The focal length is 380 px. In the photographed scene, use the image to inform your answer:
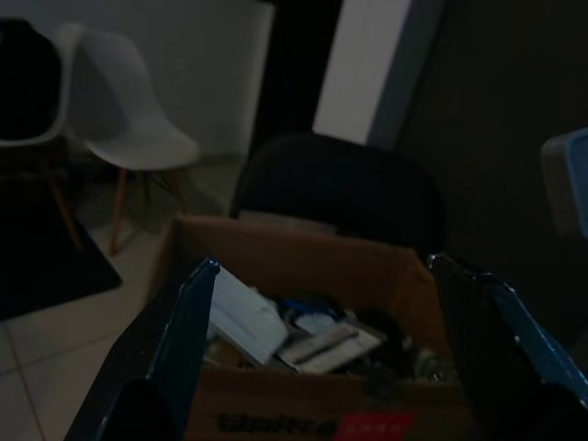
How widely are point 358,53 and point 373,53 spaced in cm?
3.5

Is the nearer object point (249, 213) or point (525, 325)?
point (525, 325)

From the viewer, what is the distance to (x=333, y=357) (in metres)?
0.500

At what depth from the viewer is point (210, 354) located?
542 millimetres

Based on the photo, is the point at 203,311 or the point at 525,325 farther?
the point at 203,311

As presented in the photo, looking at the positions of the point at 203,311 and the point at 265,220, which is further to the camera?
the point at 265,220

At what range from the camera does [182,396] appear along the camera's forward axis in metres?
0.079

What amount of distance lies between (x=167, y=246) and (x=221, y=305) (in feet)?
0.412

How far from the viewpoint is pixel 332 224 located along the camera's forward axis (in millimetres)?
759

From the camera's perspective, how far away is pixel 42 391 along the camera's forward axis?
0.888 meters

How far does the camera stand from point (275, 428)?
1.346 feet

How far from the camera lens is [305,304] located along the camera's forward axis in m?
0.658

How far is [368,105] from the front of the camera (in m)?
0.769

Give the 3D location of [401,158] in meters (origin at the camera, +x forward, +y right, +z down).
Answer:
(0.772, 0.210, -0.121)

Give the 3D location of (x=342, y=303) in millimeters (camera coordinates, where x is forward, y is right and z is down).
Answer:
(746, 87, 171)

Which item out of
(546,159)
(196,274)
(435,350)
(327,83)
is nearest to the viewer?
(196,274)

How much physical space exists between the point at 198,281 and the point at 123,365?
2.9 centimetres

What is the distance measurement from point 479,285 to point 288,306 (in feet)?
1.908

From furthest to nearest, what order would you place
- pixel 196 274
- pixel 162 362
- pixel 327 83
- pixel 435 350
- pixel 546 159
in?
pixel 327 83 → pixel 435 350 → pixel 546 159 → pixel 196 274 → pixel 162 362

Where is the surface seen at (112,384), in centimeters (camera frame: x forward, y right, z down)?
(6.5, -3.2, 2.9)

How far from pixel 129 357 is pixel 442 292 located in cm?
8.0

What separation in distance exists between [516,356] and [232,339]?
523 mm

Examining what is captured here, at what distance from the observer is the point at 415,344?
0.662 meters
